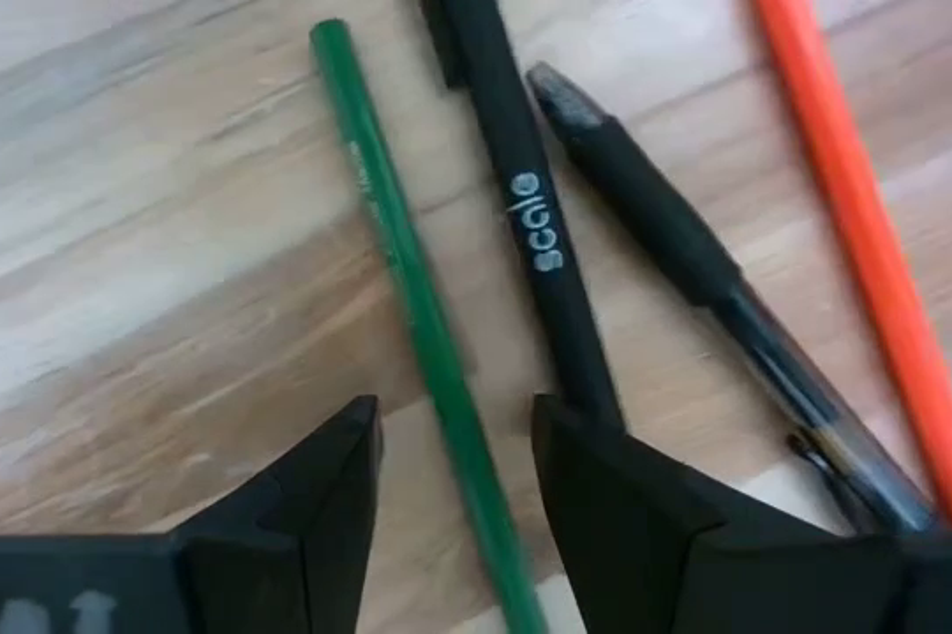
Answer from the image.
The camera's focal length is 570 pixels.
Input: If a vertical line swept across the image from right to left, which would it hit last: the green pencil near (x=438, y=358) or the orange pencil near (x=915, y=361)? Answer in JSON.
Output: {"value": "the green pencil"}
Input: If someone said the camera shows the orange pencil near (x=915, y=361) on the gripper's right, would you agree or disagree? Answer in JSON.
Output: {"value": "agree"}
